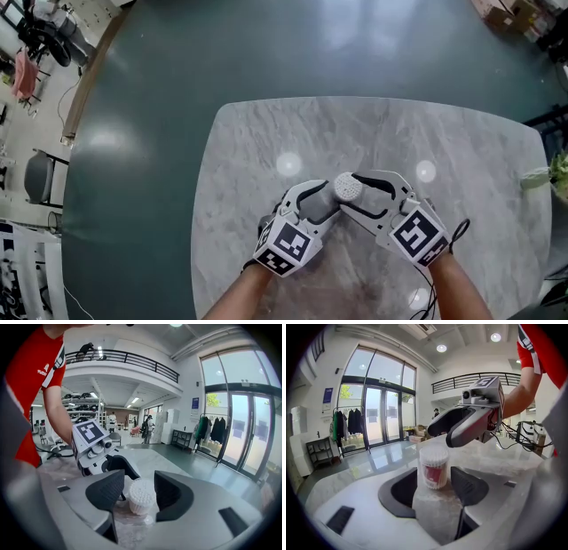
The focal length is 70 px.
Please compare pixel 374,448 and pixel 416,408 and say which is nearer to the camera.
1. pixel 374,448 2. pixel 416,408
1.
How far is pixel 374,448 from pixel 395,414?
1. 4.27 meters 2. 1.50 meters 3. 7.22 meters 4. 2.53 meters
2.
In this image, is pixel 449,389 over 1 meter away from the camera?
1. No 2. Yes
2.
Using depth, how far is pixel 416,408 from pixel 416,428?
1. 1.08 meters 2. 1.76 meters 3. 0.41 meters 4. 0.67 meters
1.
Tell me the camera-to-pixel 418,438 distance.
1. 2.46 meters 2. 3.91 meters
1.
